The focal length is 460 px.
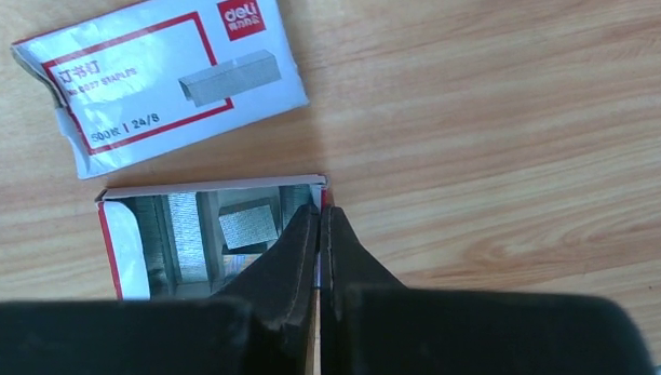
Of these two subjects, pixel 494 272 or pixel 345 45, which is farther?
pixel 494 272

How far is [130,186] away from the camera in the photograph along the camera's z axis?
141 millimetres

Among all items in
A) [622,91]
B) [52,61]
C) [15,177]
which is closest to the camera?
[52,61]

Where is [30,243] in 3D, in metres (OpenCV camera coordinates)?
(-0.095, 0.018, 0.143)

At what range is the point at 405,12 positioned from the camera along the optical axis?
0.440ft

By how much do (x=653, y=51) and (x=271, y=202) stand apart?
13.4cm

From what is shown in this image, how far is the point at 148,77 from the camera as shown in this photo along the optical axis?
119 millimetres

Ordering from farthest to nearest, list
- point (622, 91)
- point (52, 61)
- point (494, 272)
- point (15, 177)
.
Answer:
point (494, 272) > point (622, 91) > point (15, 177) > point (52, 61)

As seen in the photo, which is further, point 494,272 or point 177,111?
point 494,272

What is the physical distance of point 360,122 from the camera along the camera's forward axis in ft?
0.477

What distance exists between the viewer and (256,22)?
0.118 m

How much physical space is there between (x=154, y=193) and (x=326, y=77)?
6.2cm

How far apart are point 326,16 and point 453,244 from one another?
0.091 metres

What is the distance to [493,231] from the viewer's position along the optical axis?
0.169 m

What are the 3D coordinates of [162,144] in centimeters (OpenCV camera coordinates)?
(-4.7, -1.2, 12.6)

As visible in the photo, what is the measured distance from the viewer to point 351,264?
0.096 meters

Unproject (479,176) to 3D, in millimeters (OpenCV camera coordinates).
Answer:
(51, -4, 159)

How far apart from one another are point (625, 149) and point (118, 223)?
0.171 metres

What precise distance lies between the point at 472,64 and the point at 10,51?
0.133 meters

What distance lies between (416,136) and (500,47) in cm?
3.8

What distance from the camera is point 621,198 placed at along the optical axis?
0.173 metres

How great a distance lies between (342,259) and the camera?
0.098 metres
